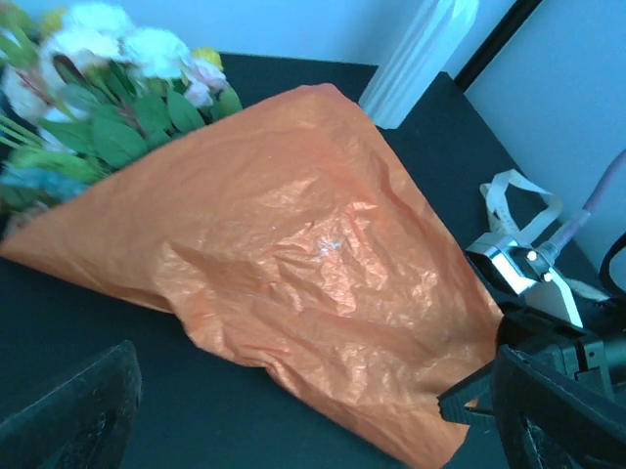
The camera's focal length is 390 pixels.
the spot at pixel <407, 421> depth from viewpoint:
309 mm
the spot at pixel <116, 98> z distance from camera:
336 mm
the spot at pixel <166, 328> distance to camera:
345 mm
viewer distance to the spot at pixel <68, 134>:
305 mm
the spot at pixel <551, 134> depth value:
749 mm
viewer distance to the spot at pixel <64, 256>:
285 mm
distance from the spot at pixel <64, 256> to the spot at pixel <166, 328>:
106 mm
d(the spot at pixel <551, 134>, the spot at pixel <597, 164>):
103 mm
